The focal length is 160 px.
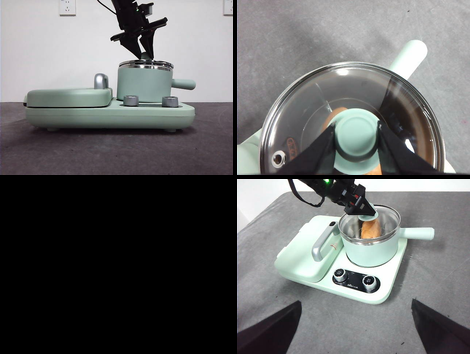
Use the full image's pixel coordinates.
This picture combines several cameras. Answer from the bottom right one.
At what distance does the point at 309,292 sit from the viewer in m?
0.501

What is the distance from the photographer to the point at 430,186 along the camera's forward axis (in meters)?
0.686

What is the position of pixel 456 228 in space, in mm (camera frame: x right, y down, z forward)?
(325, -121, 535)

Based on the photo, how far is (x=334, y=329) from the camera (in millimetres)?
414

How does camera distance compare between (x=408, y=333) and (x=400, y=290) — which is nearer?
(x=408, y=333)

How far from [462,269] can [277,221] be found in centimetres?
80.4

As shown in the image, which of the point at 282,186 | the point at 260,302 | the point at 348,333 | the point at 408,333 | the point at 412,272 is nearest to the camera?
the point at 408,333

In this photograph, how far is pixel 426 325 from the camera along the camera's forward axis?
10.0 centimetres

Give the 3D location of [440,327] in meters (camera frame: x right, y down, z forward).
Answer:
(0.044, 0.032, 0.086)

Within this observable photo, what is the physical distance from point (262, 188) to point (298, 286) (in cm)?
91.5

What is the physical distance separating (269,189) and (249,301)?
845 mm

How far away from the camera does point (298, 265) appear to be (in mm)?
462

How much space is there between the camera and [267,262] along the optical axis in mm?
633

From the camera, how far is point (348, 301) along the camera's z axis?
0.452 metres

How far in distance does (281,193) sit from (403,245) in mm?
949

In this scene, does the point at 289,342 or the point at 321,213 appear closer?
the point at 289,342

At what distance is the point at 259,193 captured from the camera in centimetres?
113.7
